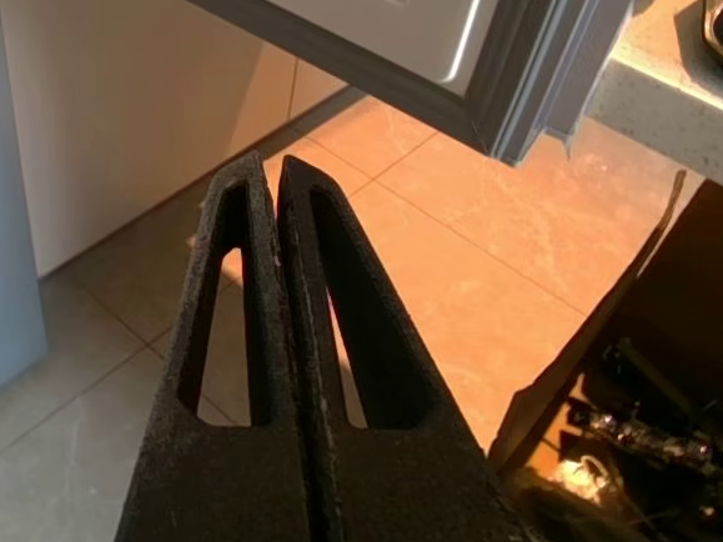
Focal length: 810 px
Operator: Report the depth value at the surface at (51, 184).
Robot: approximately 108.0 centimetres
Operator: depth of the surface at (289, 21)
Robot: approximately 48.6 centimetres
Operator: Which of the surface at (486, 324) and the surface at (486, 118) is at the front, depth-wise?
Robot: the surface at (486, 118)
